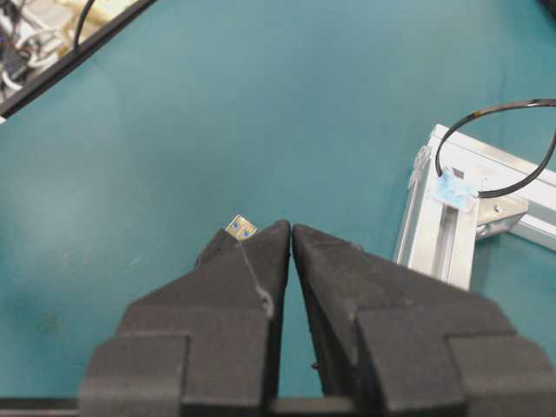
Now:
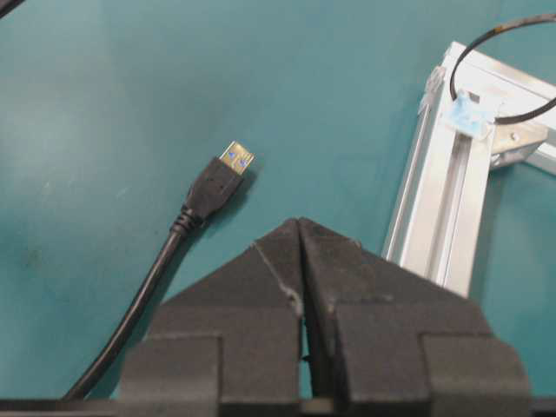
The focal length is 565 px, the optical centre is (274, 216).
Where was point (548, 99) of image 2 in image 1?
[527, 174]
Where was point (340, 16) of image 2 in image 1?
[334, 102]
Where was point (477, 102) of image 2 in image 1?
[461, 177]
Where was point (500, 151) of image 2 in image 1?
[485, 222]
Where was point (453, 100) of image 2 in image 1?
[439, 176]
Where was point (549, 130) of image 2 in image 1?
[530, 203]
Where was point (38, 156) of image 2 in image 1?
[57, 229]
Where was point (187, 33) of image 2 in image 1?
[195, 117]
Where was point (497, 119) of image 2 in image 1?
[480, 193]
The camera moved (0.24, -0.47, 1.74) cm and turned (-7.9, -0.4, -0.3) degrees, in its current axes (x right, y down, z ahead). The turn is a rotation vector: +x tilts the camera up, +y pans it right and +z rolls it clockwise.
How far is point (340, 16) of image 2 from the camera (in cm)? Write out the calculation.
Match in image 1: (334, 102)
Lens distortion: small
Corrected for the turn = (334, 102) rotated by (7.9, 0.4, 0.3) degrees = (341, 18)
Parallax in y = 18 - 16 = 2 px, too small to triangulate
Depth by eye ≈ 31.5 cm
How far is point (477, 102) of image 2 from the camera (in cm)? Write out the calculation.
Match in image 1: (461, 177)
Lens distortion: small
Corrected for the turn = (461, 177) rotated by (7.9, 0.4, 0.3) degrees = (469, 98)
Parallax in x = 469 - 477 = -8 px, too small to triangulate
Depth by eye ≈ 26.2 cm
